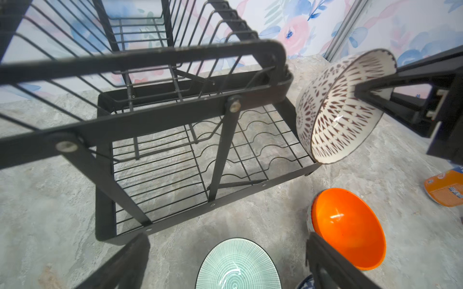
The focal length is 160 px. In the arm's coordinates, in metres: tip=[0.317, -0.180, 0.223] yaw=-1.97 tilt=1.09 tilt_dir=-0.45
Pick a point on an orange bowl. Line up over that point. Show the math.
Orange bowl: pixel (344, 220)
Going straight down, the gripper lands at: (213, 260)
Gap right in the image ≈ 0.236 m
Gap up in the image ≈ 0.057 m
Image right, in the arm's axes = (cos(yaw), sin(yaw)) = (cos(-1.97), sin(-1.97)) = (-0.389, -0.921)
Image up, in the arm's axes = (-sin(yaw), cos(yaw)) = (0.921, -0.389)
Move = gap right × image right + gap up × image up = 0.236 × (-0.389, -0.921) + 0.057 × (0.921, -0.389) = (-0.039, -0.240) m
New position = tip + move = (0.317, -0.180) + (-0.039, -0.240) = (0.278, -0.420) m
Length of the move = √((-0.039)² + (-0.240)²) = 0.243 m
Lined up before moving (within 0.02 m)? 0.243 ≥ 0.02, so no
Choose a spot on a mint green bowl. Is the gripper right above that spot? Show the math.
Mint green bowl: pixel (237, 266)
Going straight down, the gripper lands at: (213, 260)
Gap right in the image ≈ 0.038 m
Gap up in the image ≈ -0.006 m
Image right, in the arm's axes = (cos(yaw), sin(yaw)) = (cos(-1.97), sin(-1.97)) = (-0.389, -0.921)
Image up, in the arm's axes = (-sin(yaw), cos(yaw)) = (0.921, -0.389)
Move = gap right × image right + gap up × image up = 0.038 × (-0.389, -0.921) + (-0.006) × (0.921, -0.389) = (-0.020, -0.033) m
New position = tip + move = (0.317, -0.180) + (-0.020, -0.033) = (0.297, -0.213) m
Length of the move = √((-0.020)² + (-0.033)²) = 0.039 m
Lined up (within 0.02 m)? 0.039 ≥ 0.02, so no
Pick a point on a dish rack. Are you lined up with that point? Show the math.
Dish rack: pixel (188, 148)
Going straight down, the gripper lands at: (213, 260)
Gap right in the image ≈ -0.064 m
Gap up in the image ≈ 0.202 m
Image right, in the arm's axes = (cos(yaw), sin(yaw)) = (cos(-1.97), sin(-1.97)) = (-0.389, -0.921)
Image up, in the arm's axes = (-sin(yaw), cos(yaw)) = (0.921, -0.389)
Move = gap right × image right + gap up × image up = -0.064 × (-0.389, -0.921) + 0.202 × (0.921, -0.389) = (0.211, -0.020) m
New position = tip + move = (0.317, -0.180) + (0.211, -0.020) = (0.528, -0.200) m
Length of the move = √(0.211² + (-0.020)²) = 0.212 m
Lined up (within 0.02 m)? 0.212 ≥ 0.02, so no
